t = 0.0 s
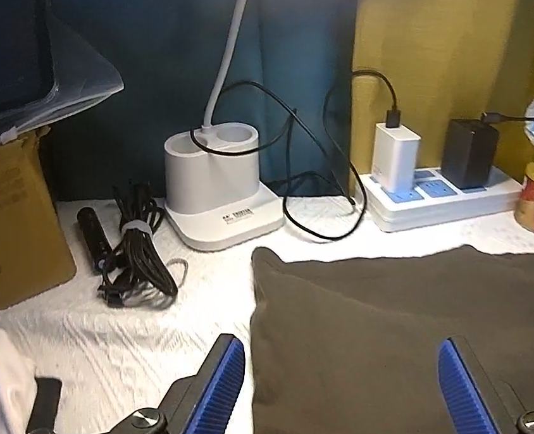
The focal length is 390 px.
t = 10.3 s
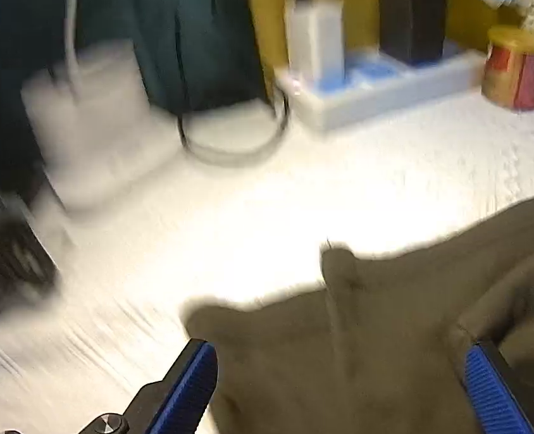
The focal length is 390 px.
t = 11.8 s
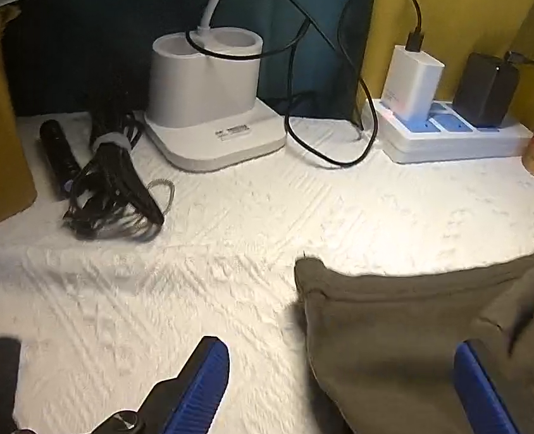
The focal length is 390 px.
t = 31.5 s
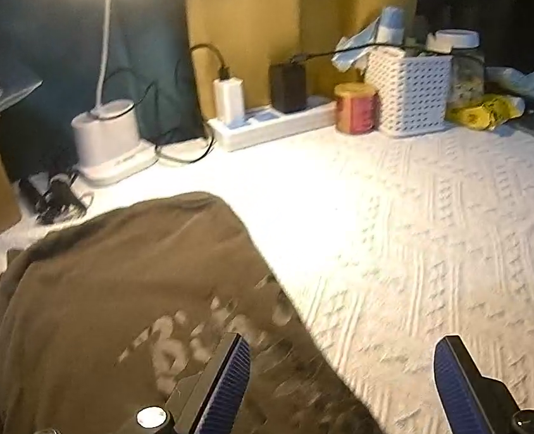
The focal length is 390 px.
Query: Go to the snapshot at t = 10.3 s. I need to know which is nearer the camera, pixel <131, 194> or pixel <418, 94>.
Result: Pixel <131, 194> is closer to the camera.
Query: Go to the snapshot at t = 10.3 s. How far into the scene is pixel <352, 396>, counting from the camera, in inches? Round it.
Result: 5 inches from the camera.
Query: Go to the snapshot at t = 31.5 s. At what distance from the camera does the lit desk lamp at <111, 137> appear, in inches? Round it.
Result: Maybe 18 inches.
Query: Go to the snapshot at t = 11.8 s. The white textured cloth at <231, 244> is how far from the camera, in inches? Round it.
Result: Around 9 inches.
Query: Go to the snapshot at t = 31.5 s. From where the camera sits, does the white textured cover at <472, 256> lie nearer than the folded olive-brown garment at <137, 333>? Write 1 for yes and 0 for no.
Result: 0
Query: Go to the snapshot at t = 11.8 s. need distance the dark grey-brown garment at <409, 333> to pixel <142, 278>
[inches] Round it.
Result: 5 inches or so.
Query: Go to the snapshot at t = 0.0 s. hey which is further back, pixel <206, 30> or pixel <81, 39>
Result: It would be pixel <206, 30>.
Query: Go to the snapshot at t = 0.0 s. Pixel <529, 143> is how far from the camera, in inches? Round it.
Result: It's about 14 inches away.
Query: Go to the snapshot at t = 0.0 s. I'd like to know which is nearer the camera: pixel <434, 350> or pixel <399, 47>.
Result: The nearer one is pixel <434, 350>.
